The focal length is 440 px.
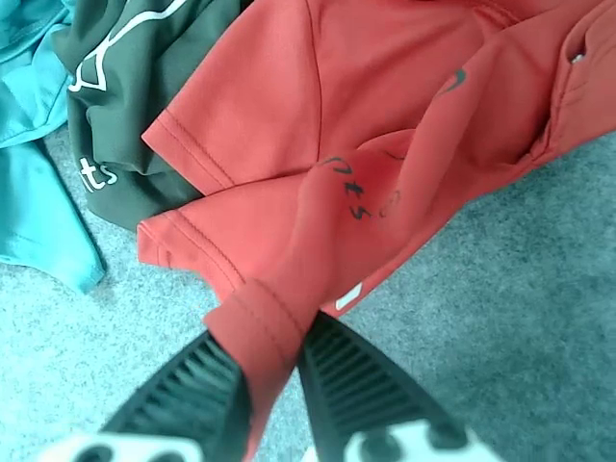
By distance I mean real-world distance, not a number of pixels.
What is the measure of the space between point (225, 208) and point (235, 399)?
0.369 ft

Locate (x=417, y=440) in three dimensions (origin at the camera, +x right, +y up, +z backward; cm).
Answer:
(2.0, -3.7, -7.6)

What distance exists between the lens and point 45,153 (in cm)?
24.5

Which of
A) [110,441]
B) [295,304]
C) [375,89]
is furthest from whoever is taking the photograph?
[375,89]

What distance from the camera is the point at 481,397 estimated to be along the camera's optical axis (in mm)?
237

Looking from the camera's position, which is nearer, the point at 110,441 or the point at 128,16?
the point at 110,441

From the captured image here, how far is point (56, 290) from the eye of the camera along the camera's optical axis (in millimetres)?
240

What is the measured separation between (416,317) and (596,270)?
9.3 centimetres

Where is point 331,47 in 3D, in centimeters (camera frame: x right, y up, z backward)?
(1.3, 7.4, -17.9)

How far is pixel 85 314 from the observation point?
9.53 inches

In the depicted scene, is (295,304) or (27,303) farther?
(27,303)

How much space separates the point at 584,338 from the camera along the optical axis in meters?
0.228

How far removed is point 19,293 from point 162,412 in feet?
0.664

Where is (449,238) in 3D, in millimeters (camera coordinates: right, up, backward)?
(77, -5, -224)

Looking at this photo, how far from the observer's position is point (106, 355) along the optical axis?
0.245 m

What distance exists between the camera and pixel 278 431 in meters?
0.236

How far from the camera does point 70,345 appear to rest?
245 mm

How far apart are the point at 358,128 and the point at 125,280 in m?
0.148

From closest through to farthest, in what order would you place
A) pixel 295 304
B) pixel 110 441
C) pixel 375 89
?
pixel 110 441 → pixel 295 304 → pixel 375 89

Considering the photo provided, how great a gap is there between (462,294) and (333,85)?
12.7 centimetres

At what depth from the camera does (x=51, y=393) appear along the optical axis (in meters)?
0.252

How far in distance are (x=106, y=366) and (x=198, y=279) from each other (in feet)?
0.244

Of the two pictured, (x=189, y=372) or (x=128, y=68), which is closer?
(x=189, y=372)
